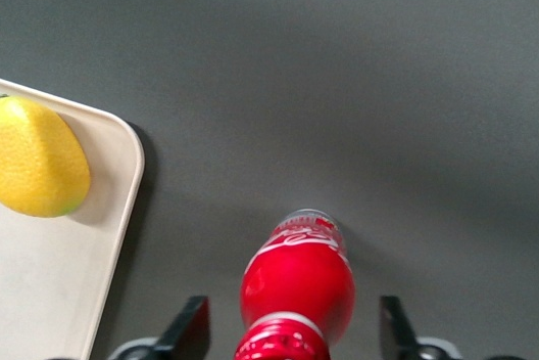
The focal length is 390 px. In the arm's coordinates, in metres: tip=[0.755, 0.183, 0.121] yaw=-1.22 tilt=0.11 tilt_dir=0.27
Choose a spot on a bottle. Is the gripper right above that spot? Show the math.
Bottle: at (293, 323)
Going straight down, the gripper lands at: (289, 310)
Error right in the picture ≈ 0.004 m
Error up in the picture ≈ 0.011 m (measured parallel to the ground, though from here the point appears below the landing spot)
Picture right, in the arm's axes = (cos(yaw), sin(yaw)) = (cos(-1.22), sin(-1.22)) = (0.344, -0.939)
Picture up, in the arm's axes = (-sin(yaw), cos(yaw)) = (0.939, 0.344)
Move = error right × picture right + error up × picture up = 0.004 × (0.344, -0.939) + 0.011 × (0.939, 0.344) = (0.012, 0.000) m
Target = tip + move = (0.755, 0.183) + (0.012, 0.000) = (0.767, 0.183) m
Distance to move = √(0.012² + 0.000²) = 0.012 m
Lined up (within 0.02 m)? 0.012 < 0.02, so yes
